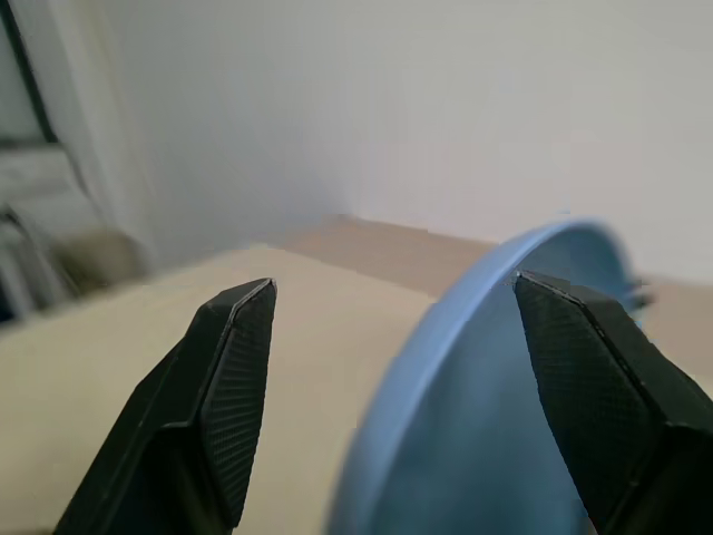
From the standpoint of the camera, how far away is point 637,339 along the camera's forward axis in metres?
0.068

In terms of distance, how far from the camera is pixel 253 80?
2.854 feet

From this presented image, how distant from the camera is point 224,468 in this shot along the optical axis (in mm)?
65

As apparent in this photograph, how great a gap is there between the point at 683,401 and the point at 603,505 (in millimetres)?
21

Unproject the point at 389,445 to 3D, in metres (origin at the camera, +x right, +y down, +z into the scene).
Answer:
(0.007, 0.034, 0.083)

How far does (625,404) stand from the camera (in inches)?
2.47

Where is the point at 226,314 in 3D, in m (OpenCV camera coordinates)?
(-0.021, 0.008, 0.075)

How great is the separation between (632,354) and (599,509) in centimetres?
2.5

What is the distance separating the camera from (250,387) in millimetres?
77

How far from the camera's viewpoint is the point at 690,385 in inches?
2.44

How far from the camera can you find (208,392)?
62 mm

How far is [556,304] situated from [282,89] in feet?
2.778

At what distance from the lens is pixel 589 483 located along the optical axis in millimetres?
69

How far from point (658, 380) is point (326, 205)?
827mm

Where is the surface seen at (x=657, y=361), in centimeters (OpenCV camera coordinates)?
(4.5, 1.4, 6.5)

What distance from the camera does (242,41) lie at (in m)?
0.852

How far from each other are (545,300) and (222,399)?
0.063m
